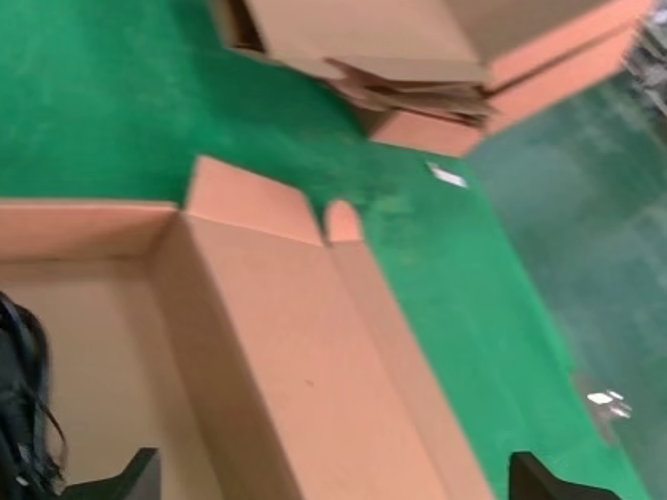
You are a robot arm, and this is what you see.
Compare the depth of point x=639, y=134 and point x=540, y=389; which is closer to the camera?
Answer:
point x=540, y=389
Any idea how far point x=639, y=134 is from point x=75, y=61?
Answer:
478.8 centimetres
Range to point x=419, y=285?
Answer:
57.7 centimetres
